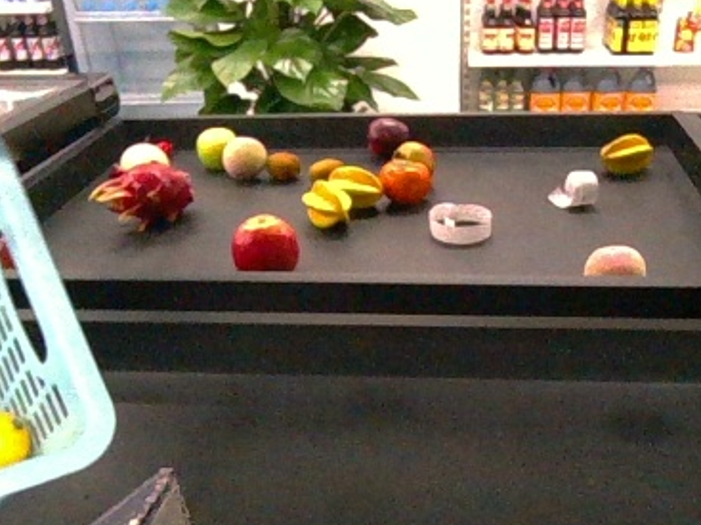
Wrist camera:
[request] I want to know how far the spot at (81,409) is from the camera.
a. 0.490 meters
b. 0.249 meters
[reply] a
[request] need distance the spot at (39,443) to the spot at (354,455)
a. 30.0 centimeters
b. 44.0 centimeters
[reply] a
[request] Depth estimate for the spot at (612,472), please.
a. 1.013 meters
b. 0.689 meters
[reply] b
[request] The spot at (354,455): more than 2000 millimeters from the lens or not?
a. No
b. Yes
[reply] a
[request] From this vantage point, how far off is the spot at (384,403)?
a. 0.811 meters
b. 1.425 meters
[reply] a
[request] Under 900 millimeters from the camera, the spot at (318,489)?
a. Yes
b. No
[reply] a
